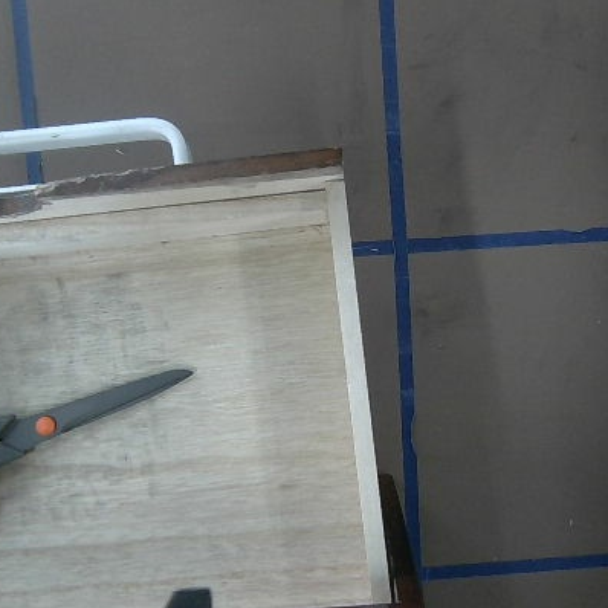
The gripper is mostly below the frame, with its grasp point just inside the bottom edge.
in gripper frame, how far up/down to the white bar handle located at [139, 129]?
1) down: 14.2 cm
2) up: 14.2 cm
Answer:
2
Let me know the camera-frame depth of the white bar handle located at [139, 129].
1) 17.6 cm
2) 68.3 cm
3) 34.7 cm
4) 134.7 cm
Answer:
3
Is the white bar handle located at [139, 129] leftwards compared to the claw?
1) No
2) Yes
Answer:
2
